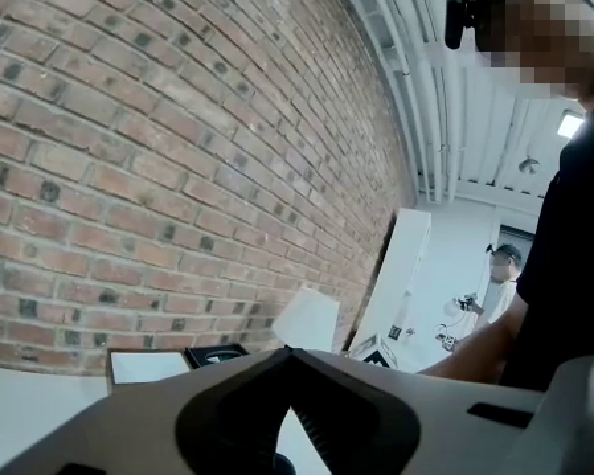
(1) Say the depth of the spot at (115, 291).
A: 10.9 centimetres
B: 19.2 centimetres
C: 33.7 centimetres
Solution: C
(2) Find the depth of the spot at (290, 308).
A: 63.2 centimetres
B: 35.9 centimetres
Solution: A
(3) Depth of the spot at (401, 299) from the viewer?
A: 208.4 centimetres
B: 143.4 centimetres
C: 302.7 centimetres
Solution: B
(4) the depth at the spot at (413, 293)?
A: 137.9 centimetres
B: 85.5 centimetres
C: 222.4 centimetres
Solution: C
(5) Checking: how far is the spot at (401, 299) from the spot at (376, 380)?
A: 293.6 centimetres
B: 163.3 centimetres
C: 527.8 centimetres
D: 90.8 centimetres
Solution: B
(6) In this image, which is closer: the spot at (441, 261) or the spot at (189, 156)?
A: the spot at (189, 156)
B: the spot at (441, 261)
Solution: A
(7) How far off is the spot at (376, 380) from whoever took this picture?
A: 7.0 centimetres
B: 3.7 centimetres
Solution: A
